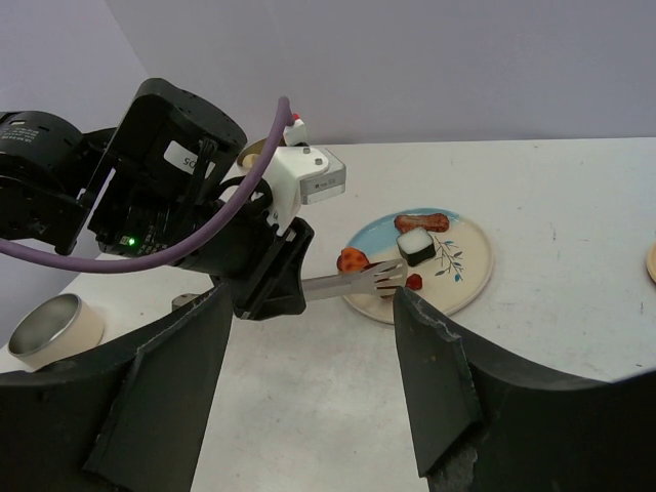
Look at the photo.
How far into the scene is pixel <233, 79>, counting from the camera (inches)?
34.3
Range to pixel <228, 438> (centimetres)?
45.0
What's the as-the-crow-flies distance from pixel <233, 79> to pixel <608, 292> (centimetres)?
79.4
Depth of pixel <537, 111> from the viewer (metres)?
0.651
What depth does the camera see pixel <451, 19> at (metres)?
0.610
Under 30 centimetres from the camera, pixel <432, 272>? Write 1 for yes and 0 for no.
0
